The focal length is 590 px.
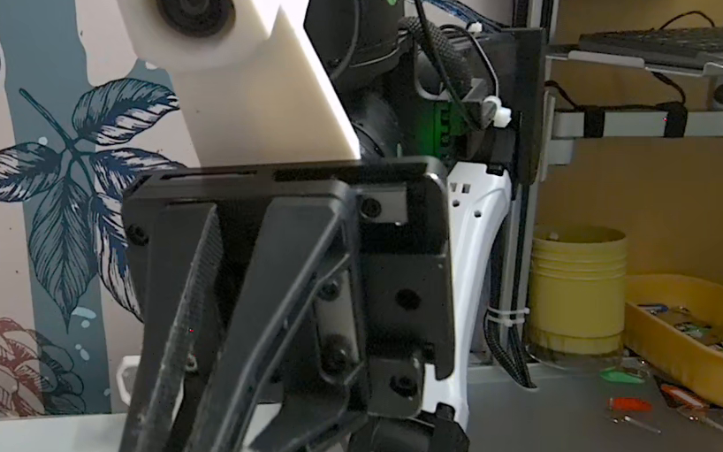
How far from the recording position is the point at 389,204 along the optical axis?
0.176 metres

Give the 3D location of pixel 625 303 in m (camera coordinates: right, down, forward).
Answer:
(0.312, 0.088, 0.882)

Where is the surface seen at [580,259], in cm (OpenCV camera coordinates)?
(24.6, 3.5, 82.4)

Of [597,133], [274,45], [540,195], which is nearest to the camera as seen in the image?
[274,45]

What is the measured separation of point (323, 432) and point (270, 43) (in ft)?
0.321

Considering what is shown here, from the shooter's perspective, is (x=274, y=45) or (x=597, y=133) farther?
(x=597, y=133)

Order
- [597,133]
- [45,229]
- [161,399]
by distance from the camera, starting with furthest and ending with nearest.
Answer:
1. [597,133]
2. [45,229]
3. [161,399]

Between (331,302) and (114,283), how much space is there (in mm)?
588

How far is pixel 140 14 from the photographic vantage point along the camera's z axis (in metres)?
0.128

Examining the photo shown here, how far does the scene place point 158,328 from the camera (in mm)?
138

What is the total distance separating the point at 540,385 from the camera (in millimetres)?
832

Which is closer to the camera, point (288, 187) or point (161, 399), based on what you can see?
point (161, 399)

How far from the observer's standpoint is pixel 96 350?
2.290 feet

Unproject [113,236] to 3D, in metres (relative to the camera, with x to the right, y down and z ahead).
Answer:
(-0.292, 0.013, 0.659)

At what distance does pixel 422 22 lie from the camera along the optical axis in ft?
0.892

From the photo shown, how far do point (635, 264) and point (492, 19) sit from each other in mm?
413

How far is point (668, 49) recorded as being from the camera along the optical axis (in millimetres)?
659

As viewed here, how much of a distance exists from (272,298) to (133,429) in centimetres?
4.1

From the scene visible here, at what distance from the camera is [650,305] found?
996mm

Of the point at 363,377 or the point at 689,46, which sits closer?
the point at 363,377

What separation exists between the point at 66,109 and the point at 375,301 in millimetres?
547

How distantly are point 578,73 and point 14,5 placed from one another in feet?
2.212

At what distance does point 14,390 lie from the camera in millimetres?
679
